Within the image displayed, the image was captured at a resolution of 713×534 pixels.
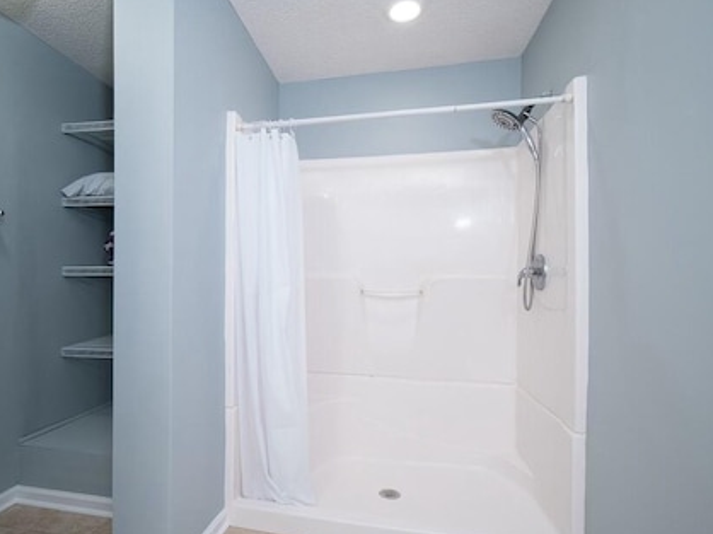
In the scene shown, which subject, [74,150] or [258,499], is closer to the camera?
[258,499]

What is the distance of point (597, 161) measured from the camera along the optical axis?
1398 mm

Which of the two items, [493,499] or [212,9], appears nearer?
[212,9]

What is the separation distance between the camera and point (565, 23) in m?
1.66

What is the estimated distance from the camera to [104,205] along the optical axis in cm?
181

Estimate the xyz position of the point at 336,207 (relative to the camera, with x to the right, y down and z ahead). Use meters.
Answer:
(-0.15, -0.35, 2.26)

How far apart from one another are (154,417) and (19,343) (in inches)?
42.7

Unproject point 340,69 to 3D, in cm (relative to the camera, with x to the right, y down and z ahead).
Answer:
(-13, -113, 223)

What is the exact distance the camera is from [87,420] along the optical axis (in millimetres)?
1862

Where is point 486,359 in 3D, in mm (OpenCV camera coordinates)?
(682, 516, 2156)

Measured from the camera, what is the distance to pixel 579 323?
1422 millimetres

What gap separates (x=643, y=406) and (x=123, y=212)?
1620mm

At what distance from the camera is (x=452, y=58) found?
7.22 feet

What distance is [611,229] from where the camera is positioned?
131 centimetres

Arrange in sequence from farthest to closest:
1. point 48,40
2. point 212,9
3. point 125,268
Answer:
point 48,40 > point 212,9 > point 125,268

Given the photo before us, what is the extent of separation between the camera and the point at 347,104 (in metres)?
2.32

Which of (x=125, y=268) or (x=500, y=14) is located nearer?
(x=125, y=268)

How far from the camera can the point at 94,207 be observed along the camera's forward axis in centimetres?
198

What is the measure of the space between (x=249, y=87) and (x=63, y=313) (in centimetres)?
155

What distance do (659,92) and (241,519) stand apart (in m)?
2.00

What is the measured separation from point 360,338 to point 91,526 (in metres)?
1.55

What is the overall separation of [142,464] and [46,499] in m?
0.95

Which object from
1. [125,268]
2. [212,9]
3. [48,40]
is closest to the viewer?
[125,268]
